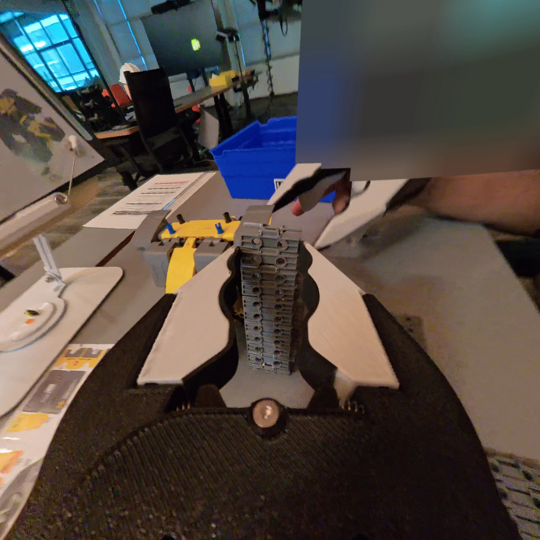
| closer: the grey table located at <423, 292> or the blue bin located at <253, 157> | grey table |
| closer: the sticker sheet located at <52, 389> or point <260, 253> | point <260, 253> |
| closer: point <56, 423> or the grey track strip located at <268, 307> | grey track strip located at <268, 307> |
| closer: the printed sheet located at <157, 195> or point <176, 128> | printed sheet located at <157, 195> |
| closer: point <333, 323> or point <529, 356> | point <333, 323> |
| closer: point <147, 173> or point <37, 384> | point <37, 384> |
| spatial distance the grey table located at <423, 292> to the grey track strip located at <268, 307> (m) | 0.191 |
